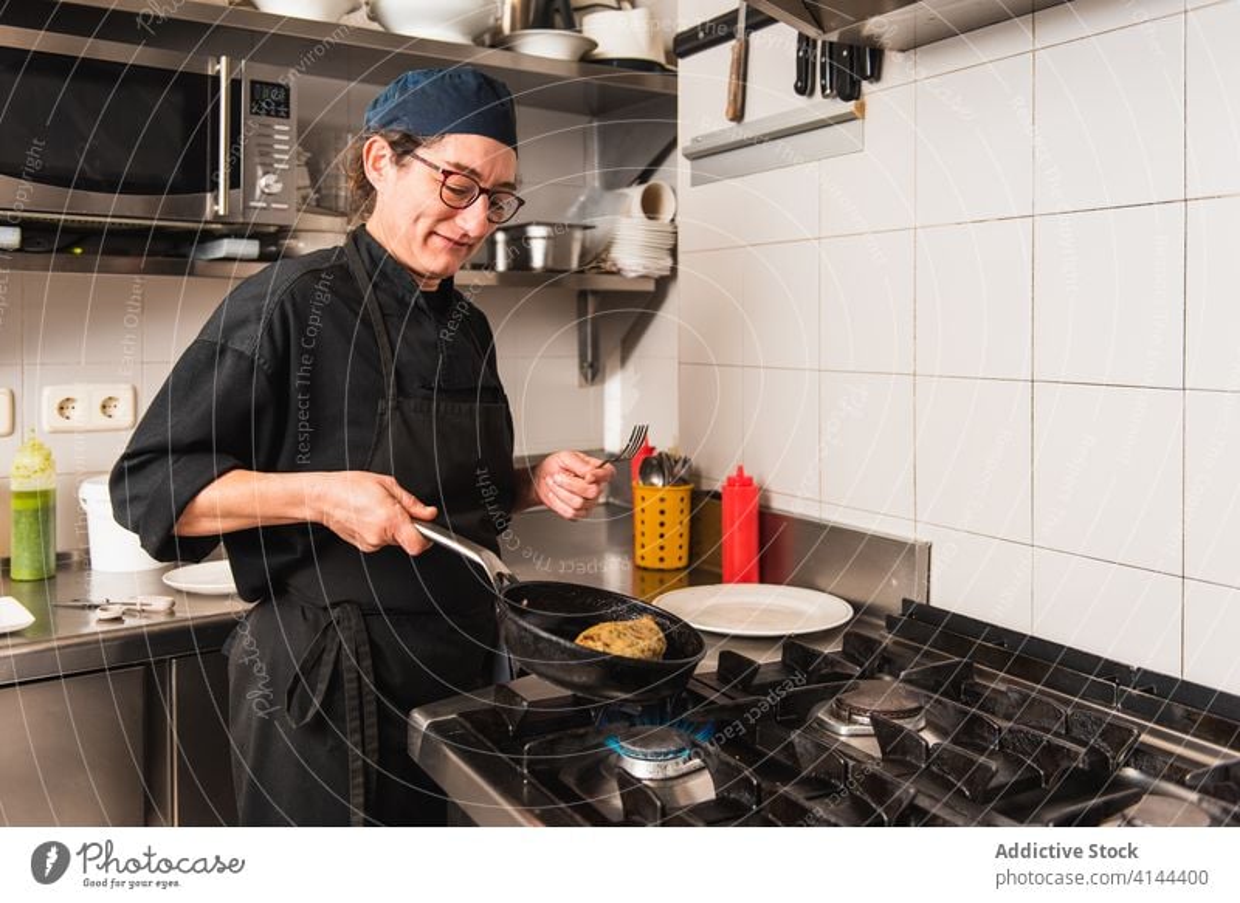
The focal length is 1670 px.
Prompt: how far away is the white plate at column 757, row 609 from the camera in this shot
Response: 248.0 cm

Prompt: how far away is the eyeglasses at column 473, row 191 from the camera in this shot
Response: 219.7 cm

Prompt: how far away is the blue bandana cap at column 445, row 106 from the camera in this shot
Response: 219.9 cm

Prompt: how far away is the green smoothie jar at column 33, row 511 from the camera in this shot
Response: 265.4 cm

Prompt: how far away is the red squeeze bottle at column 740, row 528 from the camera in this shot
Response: 267.7 cm

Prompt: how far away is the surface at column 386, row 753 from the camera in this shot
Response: 220.1 cm

